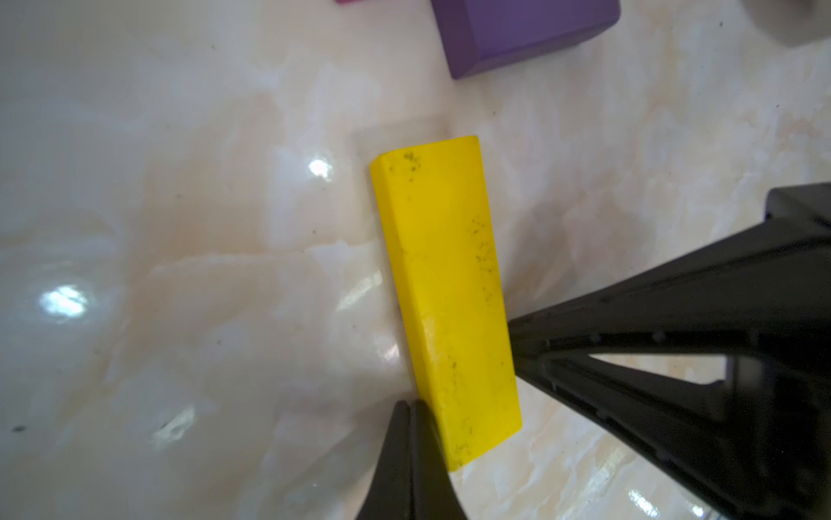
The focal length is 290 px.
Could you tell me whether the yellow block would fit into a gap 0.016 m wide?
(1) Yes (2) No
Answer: 2
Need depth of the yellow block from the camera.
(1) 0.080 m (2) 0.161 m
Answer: 1
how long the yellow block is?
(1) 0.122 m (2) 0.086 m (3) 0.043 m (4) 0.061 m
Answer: 2
